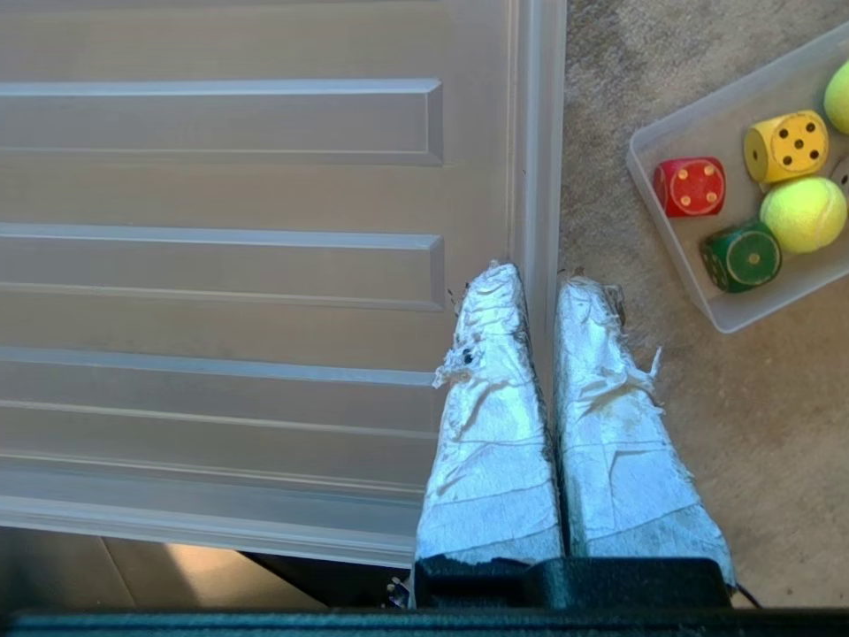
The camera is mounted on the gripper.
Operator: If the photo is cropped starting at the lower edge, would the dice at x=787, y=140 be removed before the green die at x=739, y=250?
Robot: No
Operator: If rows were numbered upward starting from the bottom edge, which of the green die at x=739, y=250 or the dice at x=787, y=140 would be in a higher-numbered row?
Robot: The dice
